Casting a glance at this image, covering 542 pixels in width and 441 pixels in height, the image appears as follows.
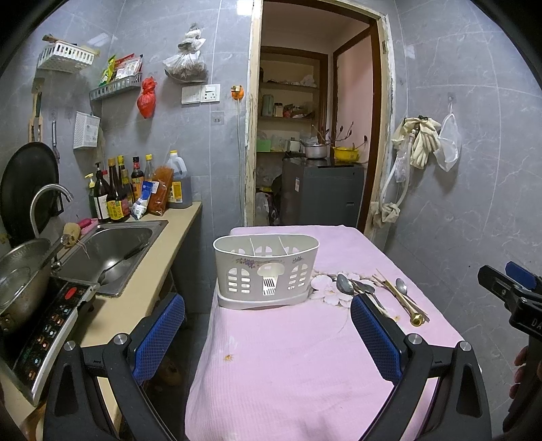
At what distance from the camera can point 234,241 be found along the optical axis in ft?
1.259

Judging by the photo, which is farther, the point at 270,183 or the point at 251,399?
the point at 270,183

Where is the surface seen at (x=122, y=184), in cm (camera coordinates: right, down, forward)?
(-64.8, -23.4, 74.4)

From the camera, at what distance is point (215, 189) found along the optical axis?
3.057 feet

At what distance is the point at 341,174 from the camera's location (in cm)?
135.6

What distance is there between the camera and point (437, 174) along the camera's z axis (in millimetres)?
702

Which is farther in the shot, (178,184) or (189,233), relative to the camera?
(189,233)

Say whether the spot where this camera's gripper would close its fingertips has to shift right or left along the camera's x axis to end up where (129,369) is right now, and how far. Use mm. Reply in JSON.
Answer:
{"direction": "left", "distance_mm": 47}

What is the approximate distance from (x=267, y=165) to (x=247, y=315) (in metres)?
1.950

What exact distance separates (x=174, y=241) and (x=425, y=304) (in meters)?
0.713

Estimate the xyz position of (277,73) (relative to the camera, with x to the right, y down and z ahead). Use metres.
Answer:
(0.109, -1.764, 1.745)

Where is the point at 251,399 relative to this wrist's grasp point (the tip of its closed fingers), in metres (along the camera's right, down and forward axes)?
(-0.023, 0.188, 0.091)

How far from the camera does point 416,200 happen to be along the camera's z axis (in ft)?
2.864

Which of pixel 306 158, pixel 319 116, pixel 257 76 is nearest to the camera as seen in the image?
pixel 257 76

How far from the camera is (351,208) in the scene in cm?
148.6

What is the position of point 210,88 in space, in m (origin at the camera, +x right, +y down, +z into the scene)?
(-0.248, -0.639, 0.710)

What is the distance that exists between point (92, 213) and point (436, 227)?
159.0 centimetres

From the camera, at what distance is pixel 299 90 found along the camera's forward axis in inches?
73.50

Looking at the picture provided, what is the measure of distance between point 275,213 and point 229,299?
5.521 ft

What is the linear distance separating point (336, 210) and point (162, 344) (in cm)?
151.4

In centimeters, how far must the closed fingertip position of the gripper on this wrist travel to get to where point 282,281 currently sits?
24.2

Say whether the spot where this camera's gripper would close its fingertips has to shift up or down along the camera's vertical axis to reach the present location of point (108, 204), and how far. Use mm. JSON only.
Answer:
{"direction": "up", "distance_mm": 164}

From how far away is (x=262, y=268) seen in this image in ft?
1.122

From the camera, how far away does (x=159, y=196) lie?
766mm

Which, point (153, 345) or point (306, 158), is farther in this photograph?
point (306, 158)

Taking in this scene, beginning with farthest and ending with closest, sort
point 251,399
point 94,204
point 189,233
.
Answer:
point 189,233
point 94,204
point 251,399

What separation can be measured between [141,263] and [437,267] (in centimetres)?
116.5
